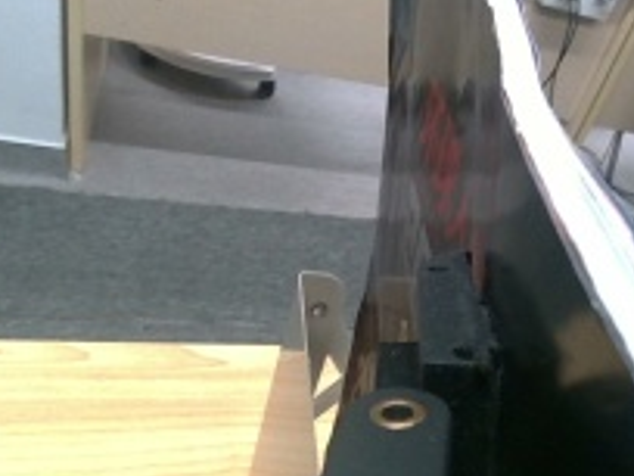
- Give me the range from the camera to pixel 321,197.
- The camera is 5.7 feet from pixel 321,197.
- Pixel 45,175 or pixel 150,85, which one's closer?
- Pixel 45,175 is nearer the lens.
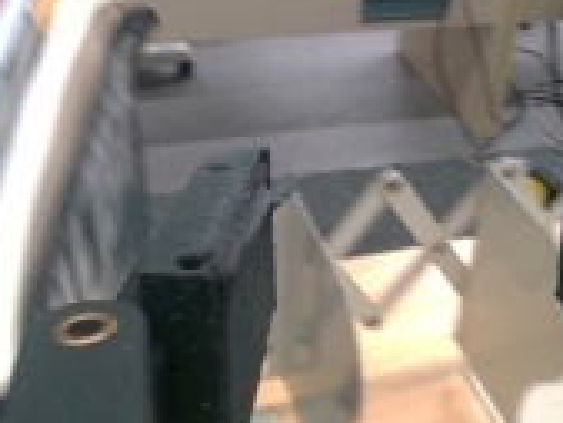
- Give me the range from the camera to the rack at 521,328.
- The camera is 1.2 feet from the rack at 521,328.
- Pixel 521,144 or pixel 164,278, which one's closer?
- Pixel 164,278 is nearer the lens.
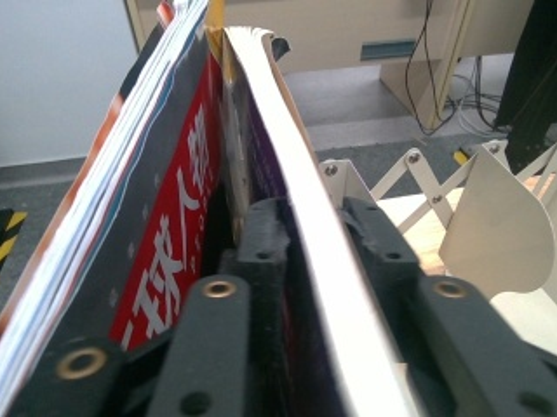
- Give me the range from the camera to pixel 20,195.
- The camera is 4.9 feet from pixel 20,195.
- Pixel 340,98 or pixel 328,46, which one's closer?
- Pixel 328,46 is nearer the lens.
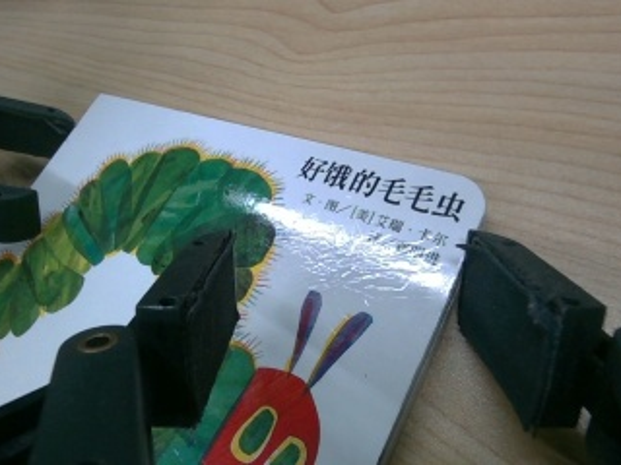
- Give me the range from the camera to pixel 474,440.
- The camera is 0.3 feet from pixel 474,440.
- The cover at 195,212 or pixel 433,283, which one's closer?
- Pixel 433,283 is nearer the lens.
